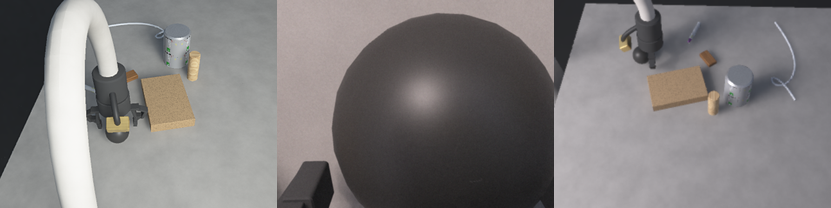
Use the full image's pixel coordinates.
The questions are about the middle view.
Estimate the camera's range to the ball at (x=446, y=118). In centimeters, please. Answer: 3.9 cm
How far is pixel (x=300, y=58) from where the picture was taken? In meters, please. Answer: 0.088 m
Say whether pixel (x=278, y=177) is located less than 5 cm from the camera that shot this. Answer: no
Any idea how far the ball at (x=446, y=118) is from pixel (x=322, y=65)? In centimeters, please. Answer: 6.5 cm
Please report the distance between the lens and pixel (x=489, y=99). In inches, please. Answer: 1.6 in
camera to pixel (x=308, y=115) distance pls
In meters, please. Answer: 0.097 m
